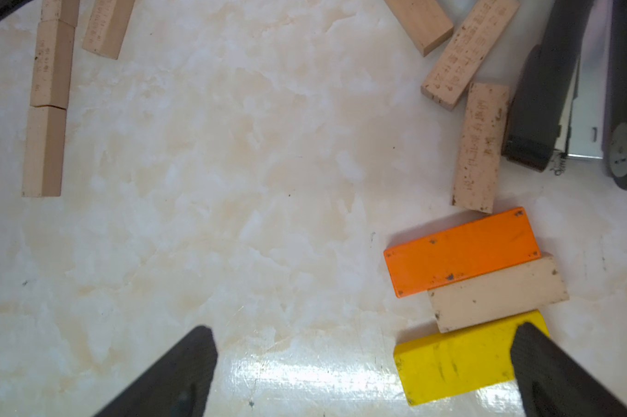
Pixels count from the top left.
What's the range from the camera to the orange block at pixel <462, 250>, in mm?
Maybe 190 mm.
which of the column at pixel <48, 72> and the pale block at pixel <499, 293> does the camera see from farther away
The column lies farther out.
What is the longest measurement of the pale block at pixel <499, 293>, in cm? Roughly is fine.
About 7 cm, I think.
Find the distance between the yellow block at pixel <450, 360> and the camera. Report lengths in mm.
Approximately 184 mm.
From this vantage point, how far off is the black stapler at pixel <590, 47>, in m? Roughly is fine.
I'd estimate 0.18 m.
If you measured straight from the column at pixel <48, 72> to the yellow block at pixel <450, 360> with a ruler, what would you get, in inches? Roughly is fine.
Approximately 16 in.
